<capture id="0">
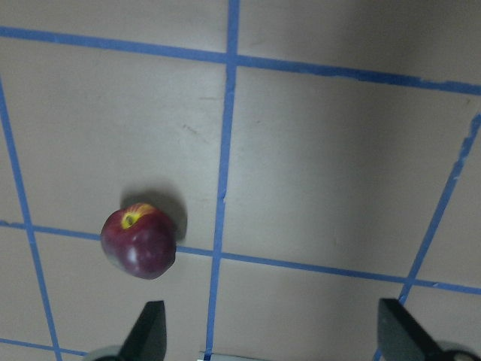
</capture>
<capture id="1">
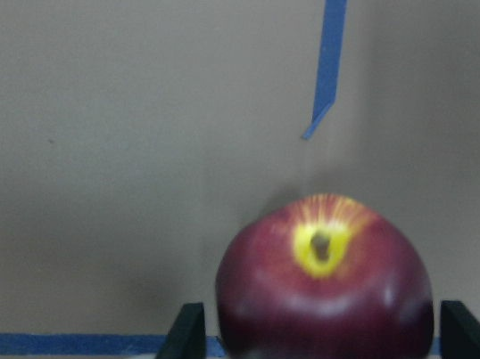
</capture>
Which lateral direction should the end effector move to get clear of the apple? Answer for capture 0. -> right
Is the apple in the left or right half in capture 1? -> right
